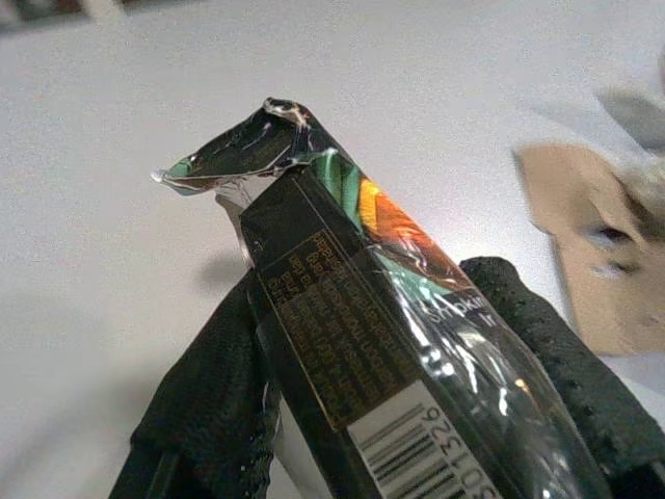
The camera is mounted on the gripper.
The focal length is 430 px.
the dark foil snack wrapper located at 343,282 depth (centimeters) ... 6.4
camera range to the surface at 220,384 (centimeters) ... 6.4
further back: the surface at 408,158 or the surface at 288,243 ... surface at 408,158
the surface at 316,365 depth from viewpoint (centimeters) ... 6.2
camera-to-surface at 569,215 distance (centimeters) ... 22.9
